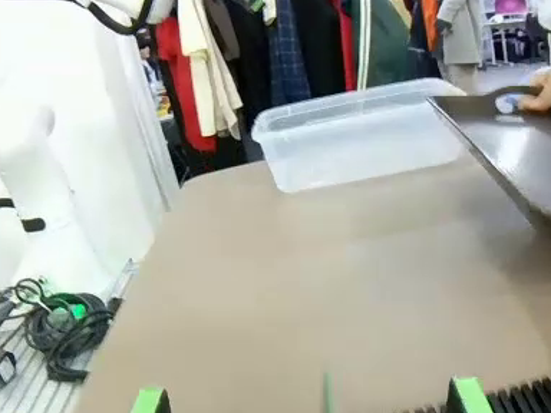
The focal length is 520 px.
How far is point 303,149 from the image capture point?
0.75m

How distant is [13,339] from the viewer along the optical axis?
0.82 meters

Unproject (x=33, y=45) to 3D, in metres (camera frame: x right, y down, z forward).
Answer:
(-0.937, -0.637, 1.798)

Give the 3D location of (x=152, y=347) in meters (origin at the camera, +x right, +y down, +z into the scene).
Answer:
(-0.119, 0.134, 0.474)

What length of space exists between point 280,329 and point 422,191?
32.7 centimetres

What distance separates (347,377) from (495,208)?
1.071 ft

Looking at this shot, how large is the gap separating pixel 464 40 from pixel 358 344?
10.062 feet

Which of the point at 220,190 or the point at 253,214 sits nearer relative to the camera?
the point at 253,214

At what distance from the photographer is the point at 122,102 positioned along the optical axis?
2009 millimetres

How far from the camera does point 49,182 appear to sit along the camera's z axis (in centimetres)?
85.7

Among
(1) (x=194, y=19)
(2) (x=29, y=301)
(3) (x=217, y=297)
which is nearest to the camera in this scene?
(3) (x=217, y=297)

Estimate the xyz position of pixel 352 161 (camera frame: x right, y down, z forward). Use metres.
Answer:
(0.113, -0.067, 0.757)

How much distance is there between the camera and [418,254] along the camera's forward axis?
1.725 ft

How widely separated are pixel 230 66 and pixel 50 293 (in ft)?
4.44

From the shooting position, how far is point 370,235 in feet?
1.95

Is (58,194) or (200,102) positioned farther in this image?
(200,102)

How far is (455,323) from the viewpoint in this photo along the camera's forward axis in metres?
0.40

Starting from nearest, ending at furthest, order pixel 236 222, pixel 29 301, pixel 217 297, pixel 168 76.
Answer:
pixel 217 297, pixel 236 222, pixel 29 301, pixel 168 76

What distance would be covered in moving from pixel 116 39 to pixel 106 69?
0.727ft

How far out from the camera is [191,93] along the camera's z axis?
2092 millimetres

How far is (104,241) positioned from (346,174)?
61.30 inches

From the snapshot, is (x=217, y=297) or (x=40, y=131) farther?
(x=40, y=131)

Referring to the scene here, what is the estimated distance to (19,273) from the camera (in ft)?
2.89
